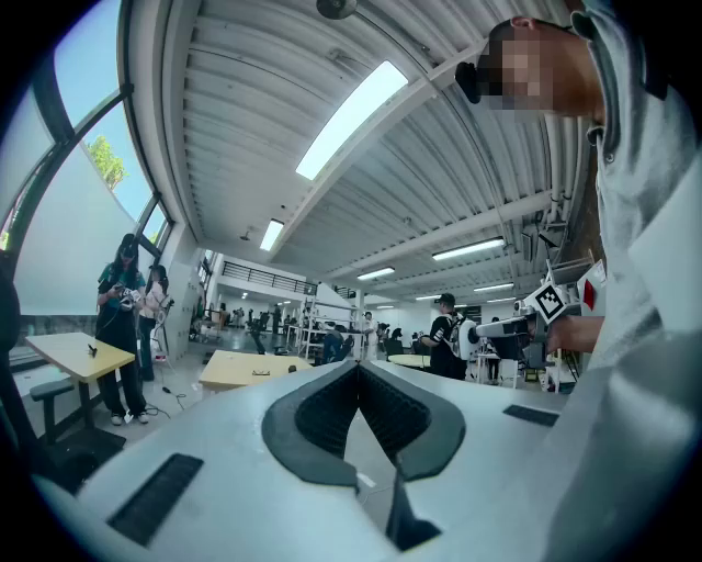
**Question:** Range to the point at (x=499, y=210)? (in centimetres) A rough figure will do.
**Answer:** 157cm.

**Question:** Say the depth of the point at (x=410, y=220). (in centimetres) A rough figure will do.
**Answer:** 235cm.

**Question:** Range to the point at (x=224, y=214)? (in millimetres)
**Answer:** 2430mm.

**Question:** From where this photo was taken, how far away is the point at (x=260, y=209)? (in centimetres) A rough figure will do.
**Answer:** 233cm.

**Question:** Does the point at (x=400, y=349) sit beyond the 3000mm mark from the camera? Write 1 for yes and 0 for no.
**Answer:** 1

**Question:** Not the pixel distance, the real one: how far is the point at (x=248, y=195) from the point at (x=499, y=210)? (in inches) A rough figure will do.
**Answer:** 133in.

